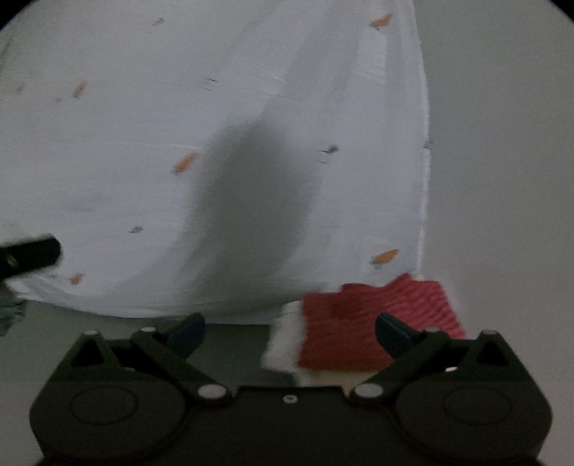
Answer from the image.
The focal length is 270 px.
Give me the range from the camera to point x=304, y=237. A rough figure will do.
Around 554 mm.
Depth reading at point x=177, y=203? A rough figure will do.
Around 527 mm.
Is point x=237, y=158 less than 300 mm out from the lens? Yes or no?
No.
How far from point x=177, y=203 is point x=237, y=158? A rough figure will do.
Around 161 mm.
